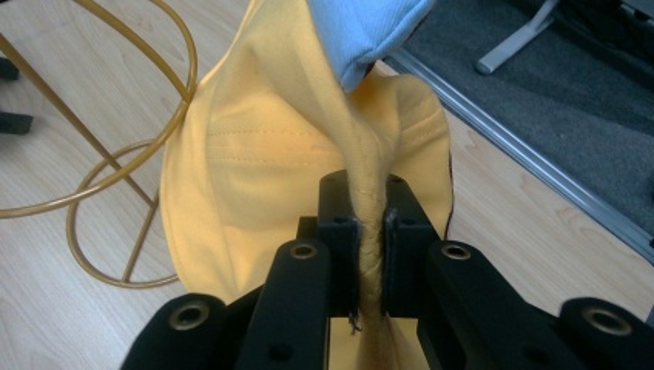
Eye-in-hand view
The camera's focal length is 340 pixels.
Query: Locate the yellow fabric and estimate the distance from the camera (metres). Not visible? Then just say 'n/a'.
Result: (x=270, y=145), 0.139 meters
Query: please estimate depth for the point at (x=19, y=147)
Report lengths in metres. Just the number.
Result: 0.357
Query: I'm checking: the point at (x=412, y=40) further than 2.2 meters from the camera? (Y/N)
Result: N
